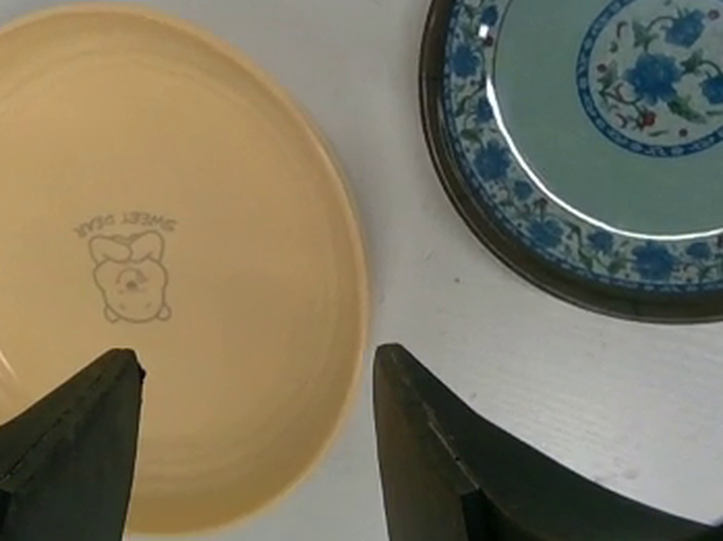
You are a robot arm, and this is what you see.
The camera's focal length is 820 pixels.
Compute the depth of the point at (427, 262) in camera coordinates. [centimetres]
The z-distance from the camera to the point at (427, 262) is 29.5 centimetres.
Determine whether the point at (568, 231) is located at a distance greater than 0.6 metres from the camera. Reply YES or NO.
NO
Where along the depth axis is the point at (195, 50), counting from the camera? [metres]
The point at (195, 50) appears at a camera distance of 0.269 metres.
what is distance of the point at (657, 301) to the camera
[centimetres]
The point at (657, 301) has a depth from the camera of 26.3 centimetres.
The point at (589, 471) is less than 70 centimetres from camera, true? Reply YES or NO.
YES
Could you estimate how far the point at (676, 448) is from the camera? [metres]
Measured from the camera, the point at (676, 448) is 0.289 metres away.
